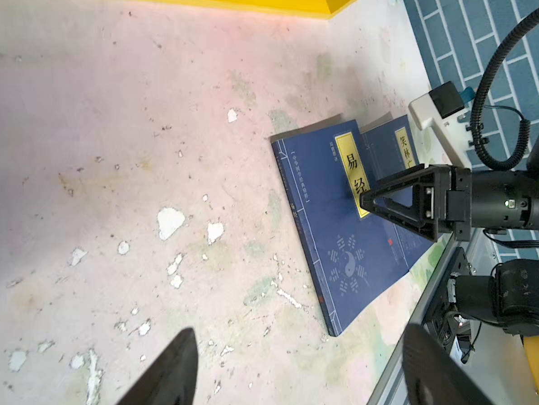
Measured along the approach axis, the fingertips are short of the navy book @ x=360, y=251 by 19.9 centimetres.
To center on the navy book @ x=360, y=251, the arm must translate right.
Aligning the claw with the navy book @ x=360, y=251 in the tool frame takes 7.2 centimetres right and 14.6 centimetres down.
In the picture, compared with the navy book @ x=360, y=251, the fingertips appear lower.
